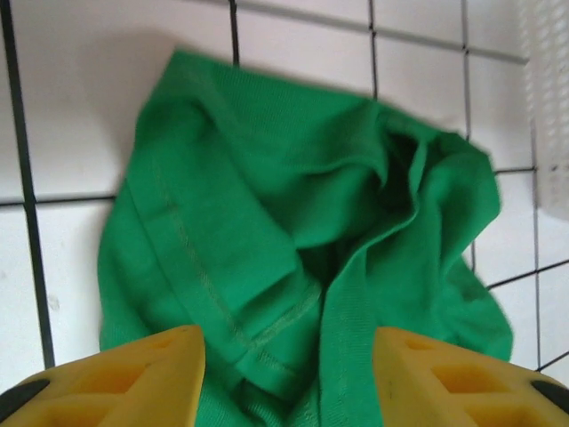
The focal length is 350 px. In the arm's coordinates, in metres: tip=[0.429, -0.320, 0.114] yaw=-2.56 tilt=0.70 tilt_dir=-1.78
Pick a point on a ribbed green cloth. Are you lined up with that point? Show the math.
Ribbed green cloth: pixel (291, 218)
Where the gripper would land if it went straight down: (196, 289)
Offset right in the image ≈ 0.052 m
Offset up in the image ≈ 0.033 m
Image right, in the arm's axes = (cos(yaw), sin(yaw)) = (cos(-2.56), sin(-2.56)) = (-0.836, -0.549)
Image up, in the arm's axes = (-sin(yaw), cos(yaw)) = (0.549, -0.836)
Move = offset right * image right + offset up * image up = 0.052 * (-0.836, -0.549) + 0.033 * (0.549, -0.836) = (-0.025, -0.056) m
New position = tip + move = (0.429, -0.320) + (-0.025, -0.056) = (0.404, -0.376) m
Length of the move = sqrt((-0.025)^2 + (-0.056)^2) = 0.061 m
Lined up (within 0.02 m)? 0.061 >= 0.02, so no
